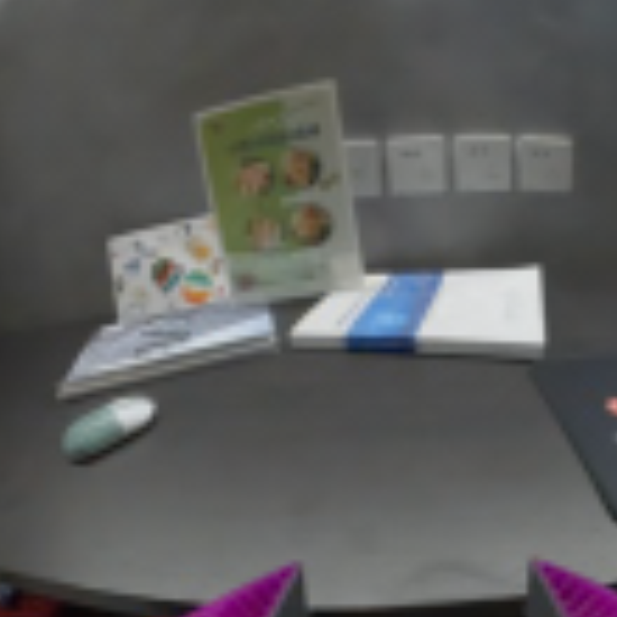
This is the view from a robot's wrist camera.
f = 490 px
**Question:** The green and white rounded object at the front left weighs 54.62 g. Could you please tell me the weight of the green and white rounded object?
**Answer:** It weighs 54.62 g.

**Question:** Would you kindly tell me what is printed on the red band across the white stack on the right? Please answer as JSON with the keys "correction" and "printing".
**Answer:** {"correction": "The band is blue, not red", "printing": "Pale marks that are too blurry to read"}

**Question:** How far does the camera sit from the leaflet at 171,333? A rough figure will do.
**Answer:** 0.70 m

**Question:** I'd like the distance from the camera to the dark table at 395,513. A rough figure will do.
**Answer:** 0.32 m

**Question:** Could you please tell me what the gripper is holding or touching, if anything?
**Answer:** The gripper does not appear to be holding or touching anything.

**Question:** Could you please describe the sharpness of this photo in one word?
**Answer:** Blurry

